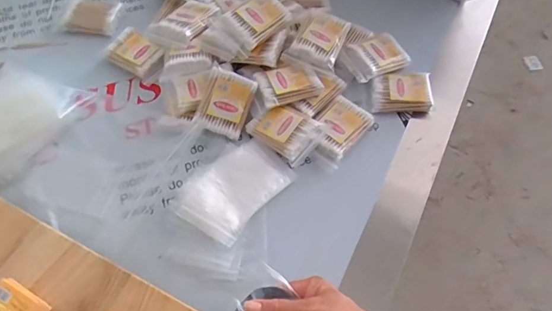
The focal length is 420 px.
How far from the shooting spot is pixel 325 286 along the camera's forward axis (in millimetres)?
369

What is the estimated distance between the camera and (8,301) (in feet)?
1.116

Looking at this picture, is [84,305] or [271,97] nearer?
[84,305]

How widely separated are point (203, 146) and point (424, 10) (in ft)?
1.343

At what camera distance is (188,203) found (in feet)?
1.450

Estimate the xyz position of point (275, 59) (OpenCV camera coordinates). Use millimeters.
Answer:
(-1, -117, 513)

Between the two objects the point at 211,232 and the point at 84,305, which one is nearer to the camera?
the point at 84,305

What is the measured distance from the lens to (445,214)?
958mm

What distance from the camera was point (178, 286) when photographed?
16.65 inches

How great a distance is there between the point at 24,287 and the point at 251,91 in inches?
11.64

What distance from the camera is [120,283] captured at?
1.237 feet

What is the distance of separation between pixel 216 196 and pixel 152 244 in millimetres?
84

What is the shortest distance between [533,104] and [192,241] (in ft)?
3.357

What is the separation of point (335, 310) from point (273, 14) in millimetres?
346

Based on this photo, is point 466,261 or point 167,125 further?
point 466,261

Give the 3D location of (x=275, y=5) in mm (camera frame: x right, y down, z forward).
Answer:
(0, -186, 516)

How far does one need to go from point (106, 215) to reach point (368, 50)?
36.8 cm

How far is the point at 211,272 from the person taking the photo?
0.429 m

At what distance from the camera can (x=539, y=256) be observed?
910mm

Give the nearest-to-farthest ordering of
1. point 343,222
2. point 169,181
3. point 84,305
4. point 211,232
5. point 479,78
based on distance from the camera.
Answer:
point 84,305 → point 211,232 → point 169,181 → point 343,222 → point 479,78

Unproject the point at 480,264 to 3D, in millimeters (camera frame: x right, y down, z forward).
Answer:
(439, 234, 905)

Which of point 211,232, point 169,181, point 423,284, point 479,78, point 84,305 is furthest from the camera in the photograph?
point 479,78

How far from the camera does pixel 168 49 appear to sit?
529mm
